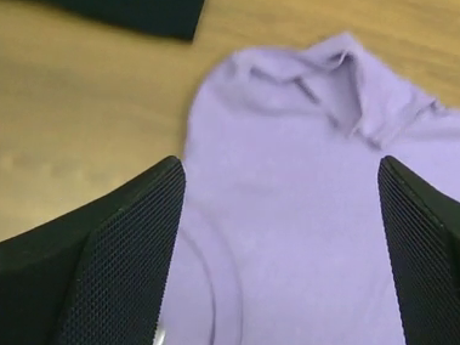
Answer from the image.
Could you estimate how far the light purple cotton t-shirt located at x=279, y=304 is from the camera (cm)? No need to be exact.

36 cm

